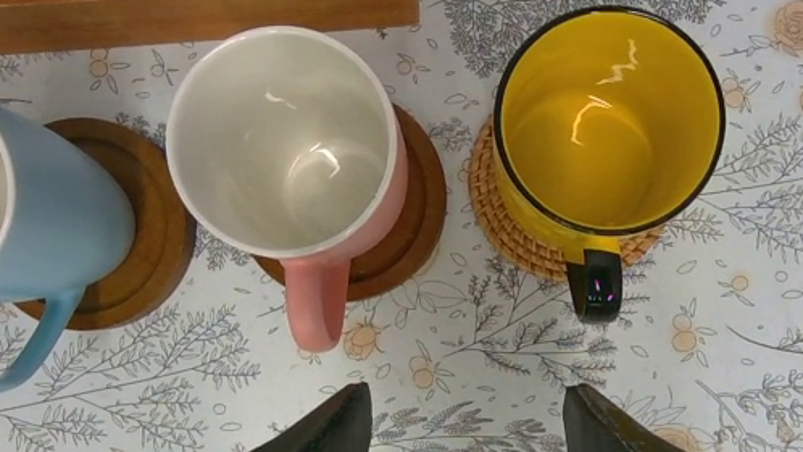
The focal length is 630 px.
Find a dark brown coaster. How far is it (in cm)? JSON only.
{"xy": [402, 254], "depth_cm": 32.3}
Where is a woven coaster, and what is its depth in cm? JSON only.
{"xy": [531, 254], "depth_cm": 32.7}
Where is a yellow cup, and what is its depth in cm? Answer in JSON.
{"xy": [610, 117], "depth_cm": 31.7}
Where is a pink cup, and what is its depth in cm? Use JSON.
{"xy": [287, 157], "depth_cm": 31.3}
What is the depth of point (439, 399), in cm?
33.3
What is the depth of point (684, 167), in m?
0.267
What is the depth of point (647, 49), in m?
0.256
